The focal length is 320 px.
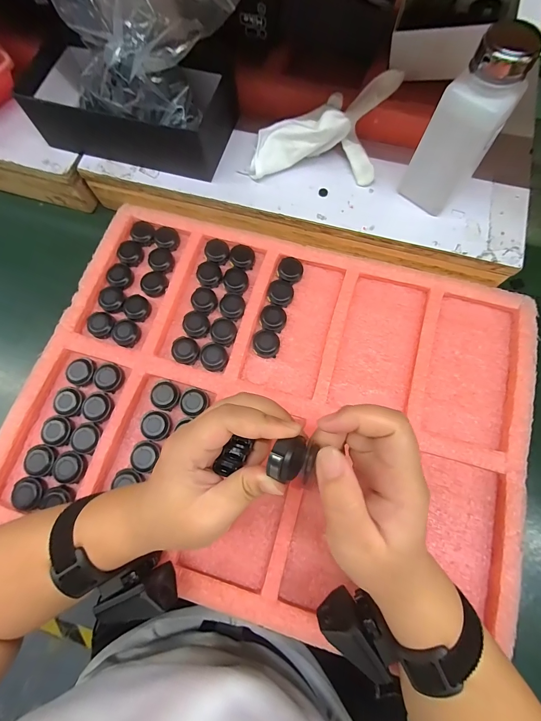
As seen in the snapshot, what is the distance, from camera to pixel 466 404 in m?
0.331

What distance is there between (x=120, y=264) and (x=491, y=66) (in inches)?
15.15

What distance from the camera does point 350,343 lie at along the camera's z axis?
35.8cm

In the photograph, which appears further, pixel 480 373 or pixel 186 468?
pixel 480 373

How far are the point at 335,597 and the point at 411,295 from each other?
12.08 inches

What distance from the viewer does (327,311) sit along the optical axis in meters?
0.367

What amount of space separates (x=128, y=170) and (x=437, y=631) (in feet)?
1.616

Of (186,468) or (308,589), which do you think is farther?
(308,589)

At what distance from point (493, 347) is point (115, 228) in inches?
17.96

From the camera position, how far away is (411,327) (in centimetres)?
35.8

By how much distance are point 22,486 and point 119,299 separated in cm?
21.1

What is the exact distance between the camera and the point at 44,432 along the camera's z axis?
1.063ft

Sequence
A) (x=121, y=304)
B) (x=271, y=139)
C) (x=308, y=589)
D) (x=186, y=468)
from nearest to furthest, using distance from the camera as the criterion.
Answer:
(x=186, y=468)
(x=308, y=589)
(x=271, y=139)
(x=121, y=304)

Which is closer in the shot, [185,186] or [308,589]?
[308,589]

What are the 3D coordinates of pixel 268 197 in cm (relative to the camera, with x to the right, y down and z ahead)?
(-0.2, -17.8, 35.0)

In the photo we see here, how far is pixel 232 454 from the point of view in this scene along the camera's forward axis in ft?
0.693

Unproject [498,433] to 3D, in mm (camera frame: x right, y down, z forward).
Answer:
(230, 73, 323)

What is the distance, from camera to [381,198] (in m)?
0.349

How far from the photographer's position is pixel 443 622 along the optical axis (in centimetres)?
19.6

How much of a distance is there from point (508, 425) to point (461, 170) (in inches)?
9.72

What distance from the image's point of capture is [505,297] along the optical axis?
354 millimetres

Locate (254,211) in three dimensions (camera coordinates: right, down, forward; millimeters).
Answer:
(-18, -164, 353)

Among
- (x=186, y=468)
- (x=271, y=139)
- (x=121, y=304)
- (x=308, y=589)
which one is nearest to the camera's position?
(x=186, y=468)
